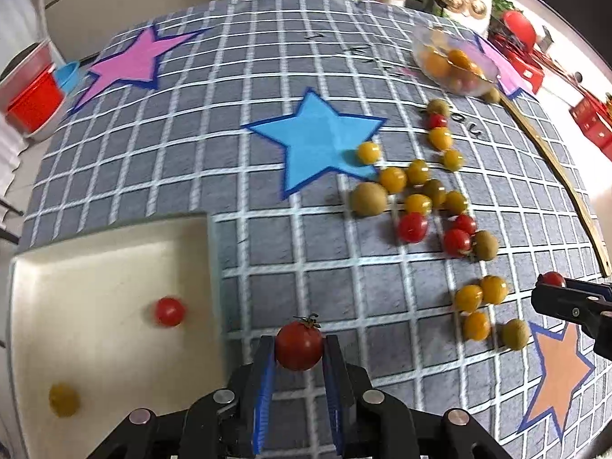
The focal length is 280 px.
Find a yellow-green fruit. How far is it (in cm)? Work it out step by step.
Location: (368, 201)
Opposite edges: (350, 199), (387, 199)
Size in pixels = 387 - 350 = 37 px
Real size ≈ 2.6 cm
Distance from the camera = focal length * real size / size in pixels = 280 * 2.6 / 37 = 19.7 cm
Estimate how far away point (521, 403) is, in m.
0.167
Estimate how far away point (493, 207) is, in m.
0.213
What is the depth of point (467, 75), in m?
0.208
